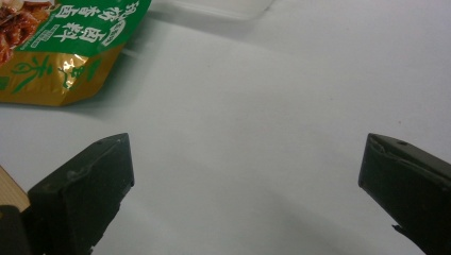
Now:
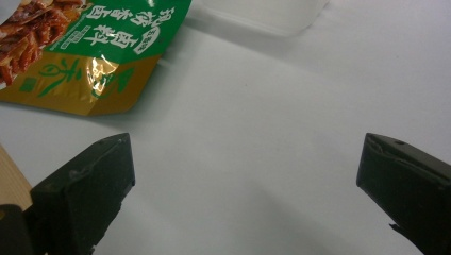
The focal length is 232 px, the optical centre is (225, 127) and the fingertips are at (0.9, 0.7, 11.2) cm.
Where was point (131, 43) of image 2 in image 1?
[99, 37]
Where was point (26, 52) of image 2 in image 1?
out of view
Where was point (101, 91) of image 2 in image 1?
[72, 83]
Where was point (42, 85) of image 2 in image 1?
[14, 82]
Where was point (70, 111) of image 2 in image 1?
[44, 103]
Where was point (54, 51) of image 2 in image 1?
[25, 50]
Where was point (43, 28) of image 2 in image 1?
[13, 30]
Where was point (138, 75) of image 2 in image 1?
[104, 64]
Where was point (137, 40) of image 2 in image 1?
[105, 34]
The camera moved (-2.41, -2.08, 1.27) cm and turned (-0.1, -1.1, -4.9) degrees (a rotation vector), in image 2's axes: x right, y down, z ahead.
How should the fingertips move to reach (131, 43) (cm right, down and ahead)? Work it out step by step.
Match in image 1: (99, 37)
Lens distortion: small
Without the rotation = (99, 37) rotated by (0.1, 1.1, 4.9) degrees = (113, 27)
Shift in x = 113 - 131 = -18 px
Pixels from centre = 113 - 225 = -112 px
Depth = (focal length × move right - pixels from centre × move ahead) / shift = (232 × (-2.41) - (-112) × 1.27) / (-18) = (-559.12 - (-142.24)) / (-18) = -416.88 / (-18) = 23.2 cm
Right of the camera = (x - centre x) × depth / focal length = (131 - 225) × 23.2 / 232 = -9.4 cm
Down from the camera = (y - centre y) × depth / focal length = (43 - 127) × 23.2 / 232 = -8.4 cm
Offset = (right, down, depth) - fingertips = (-9.4, -8.4, 23.2) - (0.9, 0.7, 11.2) = (-10.3, -9.1, 12.0) cm
Between the fingers? no
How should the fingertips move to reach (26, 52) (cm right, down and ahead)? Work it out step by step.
Match in image 1: out of view, so can't triangulate
Depth by eye ≈ 22.3 cm
Right of the camera ≈ -19.3 cm
Down from the camera ≈ -7.3 cm
Offset = (right, down, depth) - fingertips = (-19.3, -7.3, 22.3) - (0.9, 0.7, 11.2) = (-20.2, -8.0, 11.1) cm
Between the fingers? no
